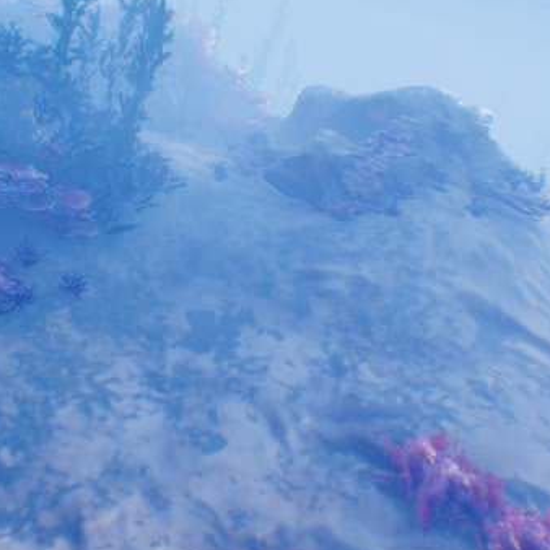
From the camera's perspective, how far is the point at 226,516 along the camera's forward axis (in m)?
7.28

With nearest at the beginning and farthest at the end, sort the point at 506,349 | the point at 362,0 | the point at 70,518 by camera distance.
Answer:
the point at 70,518, the point at 506,349, the point at 362,0

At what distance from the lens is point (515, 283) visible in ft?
39.5

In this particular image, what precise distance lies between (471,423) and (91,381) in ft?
19.9

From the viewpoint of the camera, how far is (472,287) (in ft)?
37.1

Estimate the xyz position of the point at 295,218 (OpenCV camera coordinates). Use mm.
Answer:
(473, -1487, 13077)

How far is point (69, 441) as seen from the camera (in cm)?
750

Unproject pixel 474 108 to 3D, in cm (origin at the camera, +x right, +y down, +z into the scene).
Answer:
(543, -466, 1429)

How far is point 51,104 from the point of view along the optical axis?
471 inches

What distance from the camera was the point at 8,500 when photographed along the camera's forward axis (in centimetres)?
670

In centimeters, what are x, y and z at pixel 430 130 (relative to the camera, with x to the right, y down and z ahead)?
(413, -394, 1395)

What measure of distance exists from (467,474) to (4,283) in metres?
7.62

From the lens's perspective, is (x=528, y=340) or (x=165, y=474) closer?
(x=165, y=474)

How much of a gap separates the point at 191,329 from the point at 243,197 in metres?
5.68

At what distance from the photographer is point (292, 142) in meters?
16.5

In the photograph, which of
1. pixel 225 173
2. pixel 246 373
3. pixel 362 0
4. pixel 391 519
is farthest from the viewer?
pixel 362 0

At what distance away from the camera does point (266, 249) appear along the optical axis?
11731 mm

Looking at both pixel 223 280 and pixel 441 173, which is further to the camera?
pixel 441 173

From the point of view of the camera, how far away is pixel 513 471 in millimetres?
8669

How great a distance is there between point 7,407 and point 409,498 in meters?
5.71

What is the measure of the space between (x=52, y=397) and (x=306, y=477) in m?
3.85

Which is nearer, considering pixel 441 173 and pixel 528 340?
pixel 528 340

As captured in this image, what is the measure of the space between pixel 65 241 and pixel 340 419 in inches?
241
